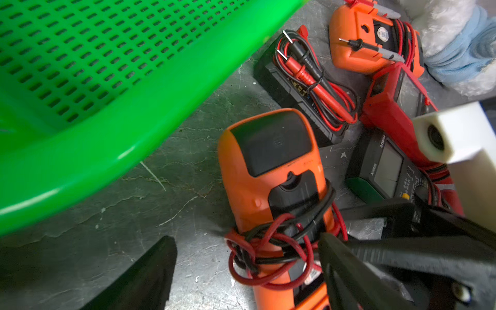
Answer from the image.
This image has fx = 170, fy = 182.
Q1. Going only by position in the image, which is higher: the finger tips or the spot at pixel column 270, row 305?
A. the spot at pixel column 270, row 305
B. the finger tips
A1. B

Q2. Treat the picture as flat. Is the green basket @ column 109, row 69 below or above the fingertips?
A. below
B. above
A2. B

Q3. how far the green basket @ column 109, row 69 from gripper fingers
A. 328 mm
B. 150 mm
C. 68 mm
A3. B

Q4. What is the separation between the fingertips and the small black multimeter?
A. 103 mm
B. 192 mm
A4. B

